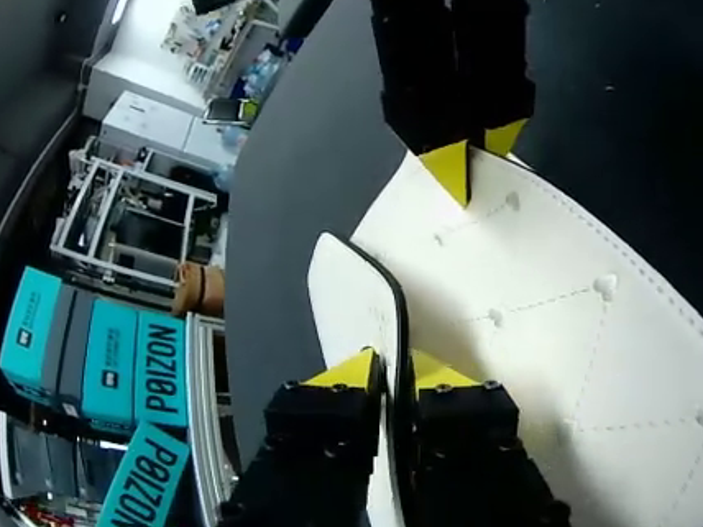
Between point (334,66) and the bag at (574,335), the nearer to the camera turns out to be the bag at (574,335).
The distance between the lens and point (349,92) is 332 mm.
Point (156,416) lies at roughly 760 mm from the camera.
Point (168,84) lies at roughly 4176 mm from the camera.
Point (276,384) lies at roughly 332 mm from the camera.
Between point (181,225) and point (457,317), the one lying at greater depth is point (181,225).
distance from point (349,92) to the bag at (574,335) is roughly 327 mm
